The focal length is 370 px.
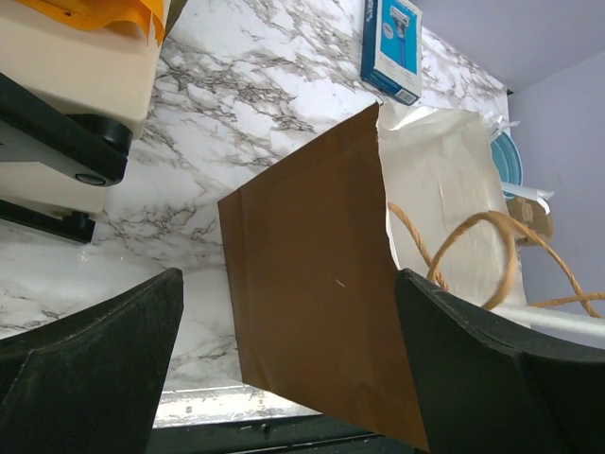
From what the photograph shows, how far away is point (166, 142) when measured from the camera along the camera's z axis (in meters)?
0.412

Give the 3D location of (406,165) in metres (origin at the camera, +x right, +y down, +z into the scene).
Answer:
(0.091, -0.060, 0.332)

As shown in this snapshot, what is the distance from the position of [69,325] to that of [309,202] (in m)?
0.201

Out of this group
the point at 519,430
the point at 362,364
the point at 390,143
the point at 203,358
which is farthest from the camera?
the point at 203,358

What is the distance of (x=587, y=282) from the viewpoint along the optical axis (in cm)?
73.3

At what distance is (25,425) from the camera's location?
0.066 meters

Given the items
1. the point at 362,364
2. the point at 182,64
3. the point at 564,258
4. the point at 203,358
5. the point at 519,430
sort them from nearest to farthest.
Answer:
the point at 519,430, the point at 362,364, the point at 203,358, the point at 182,64, the point at 564,258

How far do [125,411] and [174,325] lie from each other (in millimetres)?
40

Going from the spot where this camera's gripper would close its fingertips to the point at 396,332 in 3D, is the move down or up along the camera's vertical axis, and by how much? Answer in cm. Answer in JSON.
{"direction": "down", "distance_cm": 4.0}

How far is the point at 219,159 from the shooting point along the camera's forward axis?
445mm

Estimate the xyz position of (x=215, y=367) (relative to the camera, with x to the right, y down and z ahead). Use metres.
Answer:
(-0.097, 0.147, 0.400)

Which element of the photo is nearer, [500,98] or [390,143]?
[390,143]

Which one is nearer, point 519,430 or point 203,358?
point 519,430

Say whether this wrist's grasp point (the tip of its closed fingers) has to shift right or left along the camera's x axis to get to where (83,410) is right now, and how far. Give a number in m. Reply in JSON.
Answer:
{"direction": "left", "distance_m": 0.043}

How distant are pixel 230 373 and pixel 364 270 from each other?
0.250m

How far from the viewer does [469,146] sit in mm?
286

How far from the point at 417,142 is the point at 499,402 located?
0.256 m

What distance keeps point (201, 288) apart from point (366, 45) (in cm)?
47.9

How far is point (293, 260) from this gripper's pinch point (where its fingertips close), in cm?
15.3

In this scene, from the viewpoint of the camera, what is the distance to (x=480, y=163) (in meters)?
0.281

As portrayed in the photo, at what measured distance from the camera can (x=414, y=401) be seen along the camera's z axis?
211mm

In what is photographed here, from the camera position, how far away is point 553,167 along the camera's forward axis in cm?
82.8

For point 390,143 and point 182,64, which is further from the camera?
point 182,64

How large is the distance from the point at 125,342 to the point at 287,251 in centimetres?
21.1

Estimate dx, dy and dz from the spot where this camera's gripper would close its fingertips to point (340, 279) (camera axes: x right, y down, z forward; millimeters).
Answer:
(31, 14, 104)

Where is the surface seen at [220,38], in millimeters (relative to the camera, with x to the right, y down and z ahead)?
(-109, -249, 474)

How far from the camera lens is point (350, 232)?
240 millimetres
